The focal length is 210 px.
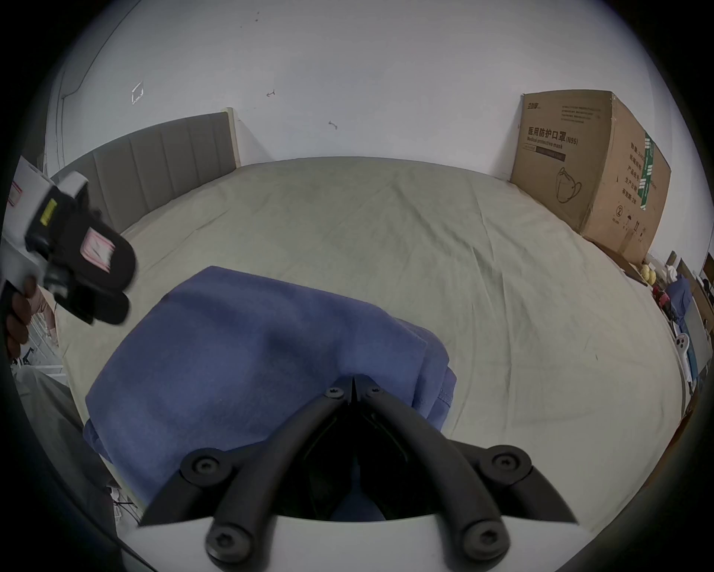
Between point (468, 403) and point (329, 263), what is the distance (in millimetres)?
189

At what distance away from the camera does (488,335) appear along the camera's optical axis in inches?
6.21

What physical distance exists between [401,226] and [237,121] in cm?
125.1

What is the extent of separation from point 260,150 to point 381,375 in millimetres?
1297

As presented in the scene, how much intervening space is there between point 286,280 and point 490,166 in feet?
3.72

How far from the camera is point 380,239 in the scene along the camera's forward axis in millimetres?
270

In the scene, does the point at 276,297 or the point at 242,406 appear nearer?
the point at 242,406

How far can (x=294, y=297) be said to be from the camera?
14.9 centimetres

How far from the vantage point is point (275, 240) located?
0.27 metres

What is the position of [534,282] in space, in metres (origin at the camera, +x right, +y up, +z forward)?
(0.228, 0.006, 0.211)

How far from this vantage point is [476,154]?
2.627 feet

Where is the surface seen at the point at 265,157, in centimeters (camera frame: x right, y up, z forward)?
(-51.6, 72.8, 97.8)

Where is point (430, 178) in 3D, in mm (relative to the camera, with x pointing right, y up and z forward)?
(222, 329, 567)

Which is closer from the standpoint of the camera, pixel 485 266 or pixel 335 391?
pixel 335 391

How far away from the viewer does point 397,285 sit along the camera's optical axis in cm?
20.5

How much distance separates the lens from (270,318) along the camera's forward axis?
135mm

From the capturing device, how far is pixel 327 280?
209 millimetres

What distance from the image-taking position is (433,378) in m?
0.11

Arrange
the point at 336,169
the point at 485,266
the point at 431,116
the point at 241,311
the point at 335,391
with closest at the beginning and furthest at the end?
the point at 335,391, the point at 241,311, the point at 485,266, the point at 336,169, the point at 431,116

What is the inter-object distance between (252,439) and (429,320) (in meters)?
0.16

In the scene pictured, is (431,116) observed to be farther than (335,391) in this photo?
Yes

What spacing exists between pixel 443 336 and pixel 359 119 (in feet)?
3.45

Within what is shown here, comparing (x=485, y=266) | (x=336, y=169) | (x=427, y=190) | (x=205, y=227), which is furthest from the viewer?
(x=336, y=169)
